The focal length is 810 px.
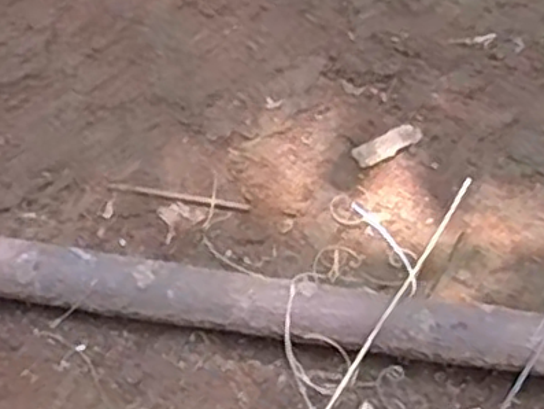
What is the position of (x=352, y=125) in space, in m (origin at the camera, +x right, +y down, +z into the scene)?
(0.093, -0.091, 0.945)

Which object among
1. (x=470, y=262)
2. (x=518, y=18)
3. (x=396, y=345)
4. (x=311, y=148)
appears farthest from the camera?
(x=518, y=18)

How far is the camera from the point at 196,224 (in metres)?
0.85

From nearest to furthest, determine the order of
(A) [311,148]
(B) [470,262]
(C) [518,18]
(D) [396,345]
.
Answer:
(D) [396,345], (B) [470,262], (A) [311,148], (C) [518,18]

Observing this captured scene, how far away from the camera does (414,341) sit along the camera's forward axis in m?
0.72

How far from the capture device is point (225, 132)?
36.71 inches

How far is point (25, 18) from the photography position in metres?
1.03

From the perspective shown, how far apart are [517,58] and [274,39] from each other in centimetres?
30.0

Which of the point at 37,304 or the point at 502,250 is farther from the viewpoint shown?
the point at 502,250

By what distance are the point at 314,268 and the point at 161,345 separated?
17.3 cm

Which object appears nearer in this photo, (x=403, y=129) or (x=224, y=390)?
(x=224, y=390)

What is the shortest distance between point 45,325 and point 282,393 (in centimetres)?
23.5

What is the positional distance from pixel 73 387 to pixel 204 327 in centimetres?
13.1

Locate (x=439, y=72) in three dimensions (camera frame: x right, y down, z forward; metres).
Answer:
(0.202, -0.160, 0.991)

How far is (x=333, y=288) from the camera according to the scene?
0.76 m

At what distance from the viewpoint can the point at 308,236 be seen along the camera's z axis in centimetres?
85.2

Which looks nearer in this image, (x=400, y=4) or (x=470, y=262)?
(x=470, y=262)

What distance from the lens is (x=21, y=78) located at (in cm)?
97.6

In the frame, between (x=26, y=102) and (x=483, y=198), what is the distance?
1.753ft

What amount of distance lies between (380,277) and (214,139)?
25.4 cm

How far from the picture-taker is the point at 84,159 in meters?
0.89

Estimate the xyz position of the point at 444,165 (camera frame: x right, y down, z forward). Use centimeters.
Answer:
(19.3, -4.4, 91.6)

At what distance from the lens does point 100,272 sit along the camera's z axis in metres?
0.74
